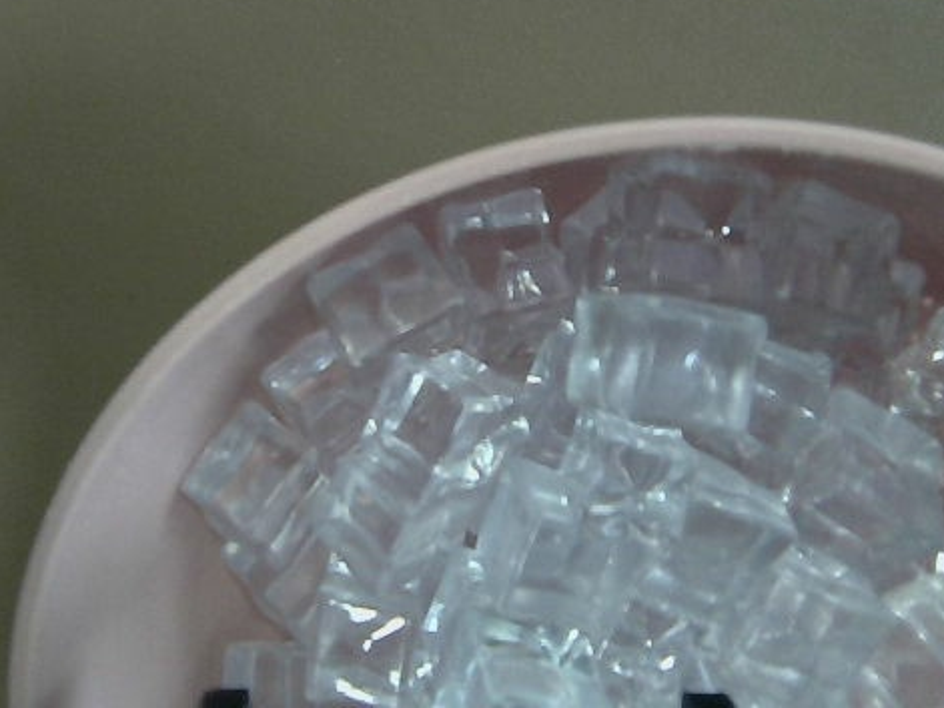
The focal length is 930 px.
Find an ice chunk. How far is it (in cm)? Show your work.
Position in the image: (387, 297)
Edge pixels: (336, 335), (446, 273)
Span in pixels = sqrt((446 - 336)**2 + (335 - 273)**2) = 126 px
Physical span ~ 2.4 cm
Depth = focal length * physical span / span in pixels = 930 * 2.4 / 126 = 17.7 cm
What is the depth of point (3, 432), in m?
0.245
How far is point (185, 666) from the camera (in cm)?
19.1
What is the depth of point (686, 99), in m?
0.210
